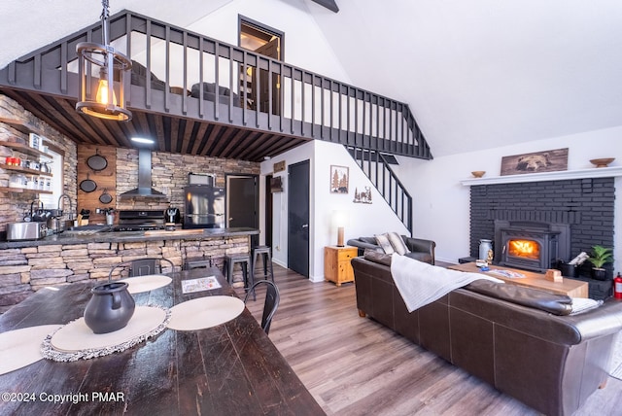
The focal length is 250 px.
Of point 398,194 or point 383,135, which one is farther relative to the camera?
point 398,194

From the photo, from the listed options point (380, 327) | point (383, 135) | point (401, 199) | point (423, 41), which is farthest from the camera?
point (401, 199)

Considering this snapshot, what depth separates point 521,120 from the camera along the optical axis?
4473 mm

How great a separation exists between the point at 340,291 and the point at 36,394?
3.53 m

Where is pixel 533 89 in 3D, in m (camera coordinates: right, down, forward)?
(3.57, -1.90, 4.02)

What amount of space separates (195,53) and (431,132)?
5.35m

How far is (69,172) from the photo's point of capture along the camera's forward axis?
4.53m

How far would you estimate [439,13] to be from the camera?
397 centimetres

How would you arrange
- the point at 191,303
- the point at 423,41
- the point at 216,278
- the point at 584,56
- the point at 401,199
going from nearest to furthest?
the point at 191,303 → the point at 216,278 → the point at 584,56 → the point at 423,41 → the point at 401,199

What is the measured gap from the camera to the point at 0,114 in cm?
264

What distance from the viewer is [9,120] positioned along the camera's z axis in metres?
2.65

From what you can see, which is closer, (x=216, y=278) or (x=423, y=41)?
(x=216, y=278)

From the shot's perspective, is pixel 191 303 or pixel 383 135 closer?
pixel 191 303

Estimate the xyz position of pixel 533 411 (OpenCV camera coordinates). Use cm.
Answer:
(148, 135, 166)

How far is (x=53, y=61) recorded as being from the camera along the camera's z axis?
2701mm

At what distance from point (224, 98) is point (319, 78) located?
70.8 inches

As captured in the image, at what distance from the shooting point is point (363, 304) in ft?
9.68

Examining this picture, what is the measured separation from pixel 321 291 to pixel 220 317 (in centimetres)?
279

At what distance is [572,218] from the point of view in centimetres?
418

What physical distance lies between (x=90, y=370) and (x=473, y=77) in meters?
5.78

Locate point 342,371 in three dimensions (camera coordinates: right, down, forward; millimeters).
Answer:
(257, 1330, 2031)

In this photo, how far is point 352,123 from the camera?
6.22 m

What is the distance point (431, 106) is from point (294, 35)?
3.44 m
